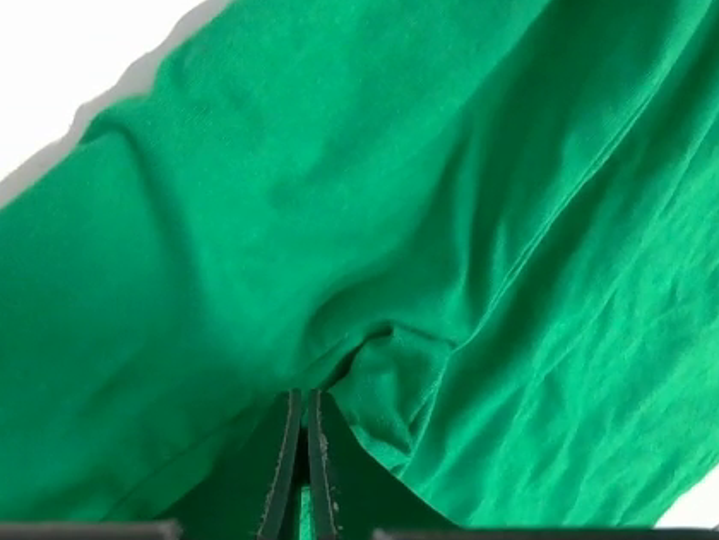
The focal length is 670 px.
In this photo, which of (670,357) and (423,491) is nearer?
(423,491)

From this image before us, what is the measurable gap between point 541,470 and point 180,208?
0.601 feet

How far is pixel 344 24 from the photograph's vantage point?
148 millimetres

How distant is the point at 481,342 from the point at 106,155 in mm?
124

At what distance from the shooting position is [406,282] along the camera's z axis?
7.13 inches

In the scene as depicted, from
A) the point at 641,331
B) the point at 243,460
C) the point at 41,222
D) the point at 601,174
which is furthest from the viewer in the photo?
the point at 641,331

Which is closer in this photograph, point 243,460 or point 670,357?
point 243,460

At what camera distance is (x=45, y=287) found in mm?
133

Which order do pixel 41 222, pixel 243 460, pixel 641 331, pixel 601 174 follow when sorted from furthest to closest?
pixel 641 331
pixel 601 174
pixel 41 222
pixel 243 460

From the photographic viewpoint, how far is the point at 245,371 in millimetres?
167

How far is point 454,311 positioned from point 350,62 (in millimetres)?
71

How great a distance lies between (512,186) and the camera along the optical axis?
182 millimetres

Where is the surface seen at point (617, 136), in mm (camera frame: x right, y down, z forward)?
(66, -34, 182)

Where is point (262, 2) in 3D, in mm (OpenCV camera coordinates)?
(-20, -54, 139)

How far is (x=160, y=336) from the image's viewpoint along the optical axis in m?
0.151

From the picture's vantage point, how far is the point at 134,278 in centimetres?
14.2

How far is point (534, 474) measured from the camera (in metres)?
0.256

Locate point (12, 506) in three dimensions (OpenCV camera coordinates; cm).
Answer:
(-8.2, 5.5, 14.8)

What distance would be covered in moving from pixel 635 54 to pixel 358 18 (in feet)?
0.245

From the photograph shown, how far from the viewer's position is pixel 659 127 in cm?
21.0

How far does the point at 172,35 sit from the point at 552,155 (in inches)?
3.87

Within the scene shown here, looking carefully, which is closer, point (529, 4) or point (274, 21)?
point (274, 21)

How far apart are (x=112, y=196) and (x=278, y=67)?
0.043m
